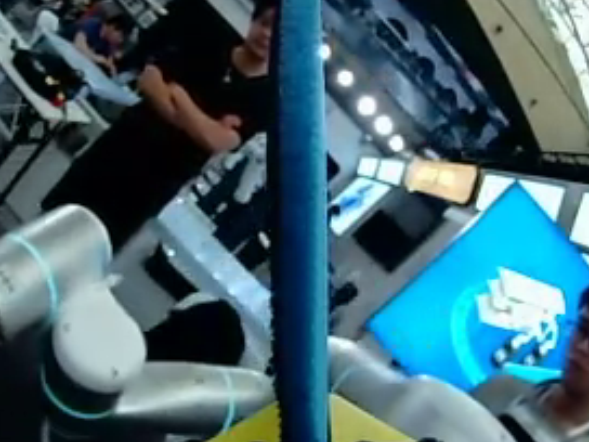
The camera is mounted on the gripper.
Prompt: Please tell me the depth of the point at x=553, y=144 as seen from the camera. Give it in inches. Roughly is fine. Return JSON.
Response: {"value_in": 217}

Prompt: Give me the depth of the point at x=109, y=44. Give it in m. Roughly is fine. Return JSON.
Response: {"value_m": 3.43}

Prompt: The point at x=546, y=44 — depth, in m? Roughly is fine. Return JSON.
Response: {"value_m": 4.90}

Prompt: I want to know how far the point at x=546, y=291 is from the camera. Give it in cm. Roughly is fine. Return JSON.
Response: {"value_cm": 122}

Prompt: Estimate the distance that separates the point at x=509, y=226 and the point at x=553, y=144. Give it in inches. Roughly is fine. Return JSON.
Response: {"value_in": 207}

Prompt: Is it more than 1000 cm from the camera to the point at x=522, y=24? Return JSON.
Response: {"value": false}

